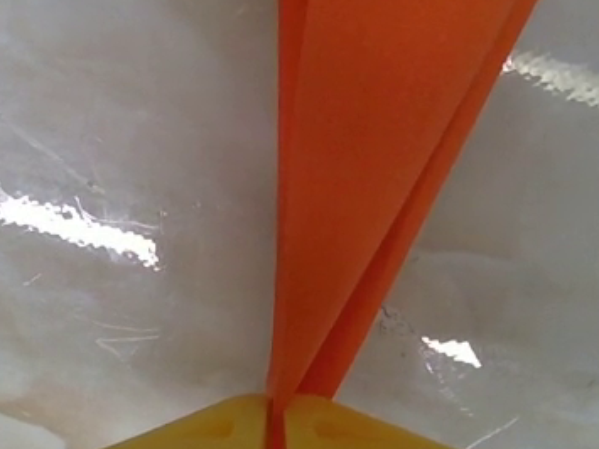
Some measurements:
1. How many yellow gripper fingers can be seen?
Two
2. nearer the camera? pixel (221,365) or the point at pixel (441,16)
point at pixel (441,16)
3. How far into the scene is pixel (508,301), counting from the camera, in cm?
10
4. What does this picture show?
A yellow gripper pinches the narrow end of a folded orange strip or sheet above a shiny, scuffed grey surface.
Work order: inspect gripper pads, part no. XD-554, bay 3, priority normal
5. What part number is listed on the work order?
XD-554
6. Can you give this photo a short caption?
Gripper holding folded orange material
